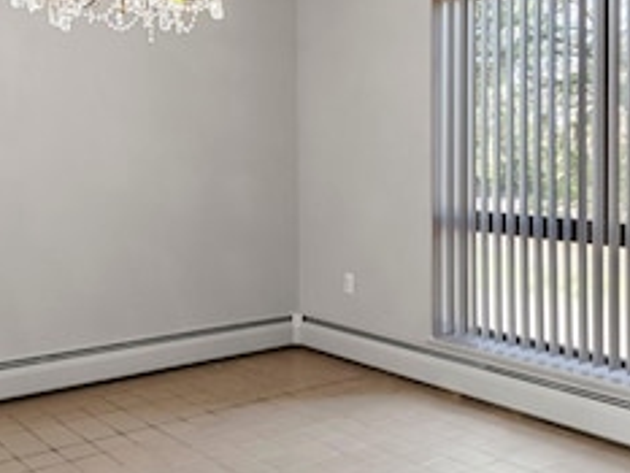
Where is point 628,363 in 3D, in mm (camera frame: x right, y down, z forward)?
(1416, 564, 3935)

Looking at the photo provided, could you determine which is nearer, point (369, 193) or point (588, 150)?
point (588, 150)

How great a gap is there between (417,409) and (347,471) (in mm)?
917

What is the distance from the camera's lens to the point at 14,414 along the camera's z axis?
433 cm

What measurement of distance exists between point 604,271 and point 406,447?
3.98 ft

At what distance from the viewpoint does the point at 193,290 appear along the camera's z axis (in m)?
5.22

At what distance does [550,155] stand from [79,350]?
8.98ft

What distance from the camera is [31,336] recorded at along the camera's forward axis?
460 cm

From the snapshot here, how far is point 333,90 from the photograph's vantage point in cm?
532

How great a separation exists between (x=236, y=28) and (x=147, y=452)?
2.68 meters

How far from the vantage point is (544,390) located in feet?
13.8

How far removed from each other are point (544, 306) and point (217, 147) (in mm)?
2186

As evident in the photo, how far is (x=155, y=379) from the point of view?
4.97m

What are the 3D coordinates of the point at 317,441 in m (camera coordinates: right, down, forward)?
(0.01, 0.92, 3.96)

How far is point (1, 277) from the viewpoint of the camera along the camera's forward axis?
4460mm

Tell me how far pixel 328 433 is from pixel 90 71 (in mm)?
2344

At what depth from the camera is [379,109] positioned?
5.01m

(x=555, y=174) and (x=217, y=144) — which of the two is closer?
(x=555, y=174)

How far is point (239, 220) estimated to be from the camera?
212 inches

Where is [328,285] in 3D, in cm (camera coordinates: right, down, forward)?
(8, 30, 550)

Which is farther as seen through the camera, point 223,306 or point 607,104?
point 223,306
